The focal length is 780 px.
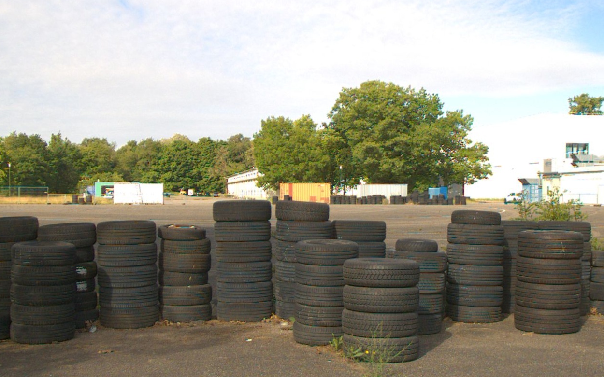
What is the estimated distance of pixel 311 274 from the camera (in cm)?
735

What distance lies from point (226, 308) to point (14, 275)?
2301 millimetres

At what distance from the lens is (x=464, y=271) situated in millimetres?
8785

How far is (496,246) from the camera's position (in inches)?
347

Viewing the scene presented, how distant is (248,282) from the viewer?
28.4ft

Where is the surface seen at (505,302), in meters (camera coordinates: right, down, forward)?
(2.29, 1.22, 8.76)

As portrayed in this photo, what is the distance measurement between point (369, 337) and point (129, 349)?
2.38m

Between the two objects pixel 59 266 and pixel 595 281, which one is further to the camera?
pixel 595 281

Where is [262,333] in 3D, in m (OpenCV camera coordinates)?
(-0.41, 1.43, 8.04)

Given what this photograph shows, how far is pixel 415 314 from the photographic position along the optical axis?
666 centimetres

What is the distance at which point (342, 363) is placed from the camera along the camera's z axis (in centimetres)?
657

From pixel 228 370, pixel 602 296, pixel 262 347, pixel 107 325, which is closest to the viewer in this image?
pixel 228 370

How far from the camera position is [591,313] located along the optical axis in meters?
9.44

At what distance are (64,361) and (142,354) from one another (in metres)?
0.71

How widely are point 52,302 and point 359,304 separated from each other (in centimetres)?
306

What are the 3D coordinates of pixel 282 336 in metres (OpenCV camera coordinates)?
(-0.20, 1.43, 7.87)

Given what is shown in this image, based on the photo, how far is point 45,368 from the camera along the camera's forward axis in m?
6.57

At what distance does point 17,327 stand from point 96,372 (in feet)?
5.43

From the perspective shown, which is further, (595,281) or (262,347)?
(595,281)

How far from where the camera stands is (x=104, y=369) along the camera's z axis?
6.54m

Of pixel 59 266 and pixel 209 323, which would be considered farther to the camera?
pixel 209 323

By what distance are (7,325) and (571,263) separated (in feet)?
18.8

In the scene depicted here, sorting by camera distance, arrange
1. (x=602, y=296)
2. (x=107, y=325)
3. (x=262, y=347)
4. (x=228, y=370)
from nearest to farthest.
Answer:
(x=228, y=370) → (x=262, y=347) → (x=107, y=325) → (x=602, y=296)
